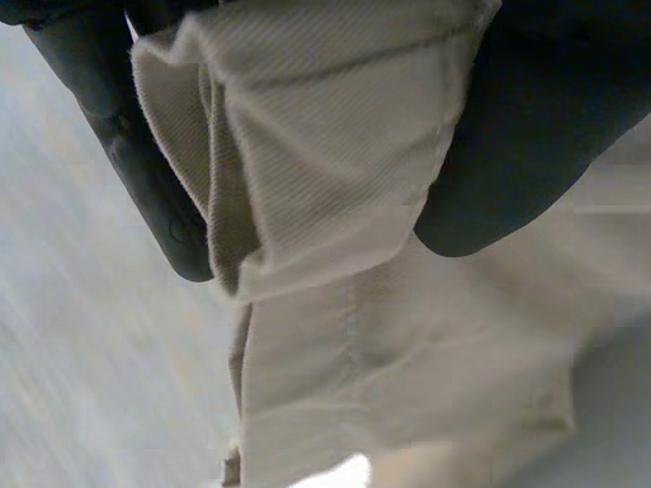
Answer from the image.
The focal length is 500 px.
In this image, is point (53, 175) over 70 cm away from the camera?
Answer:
no
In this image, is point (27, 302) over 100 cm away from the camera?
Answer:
no
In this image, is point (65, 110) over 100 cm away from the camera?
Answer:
no
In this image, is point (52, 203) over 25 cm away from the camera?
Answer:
yes
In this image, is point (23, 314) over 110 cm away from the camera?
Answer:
no
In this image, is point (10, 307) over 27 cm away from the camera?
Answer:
yes
